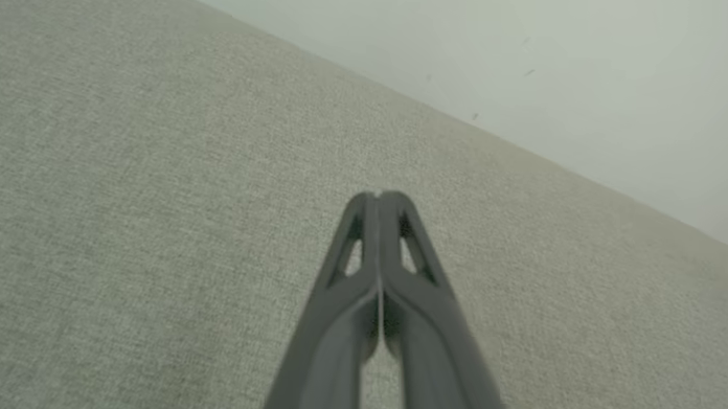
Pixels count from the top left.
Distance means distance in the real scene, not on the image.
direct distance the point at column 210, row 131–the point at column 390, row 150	0.11 m
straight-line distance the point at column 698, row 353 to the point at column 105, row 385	0.32 m
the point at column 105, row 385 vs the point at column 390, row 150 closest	The point at column 105, row 385
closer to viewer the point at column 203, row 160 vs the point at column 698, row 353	The point at column 203, row 160
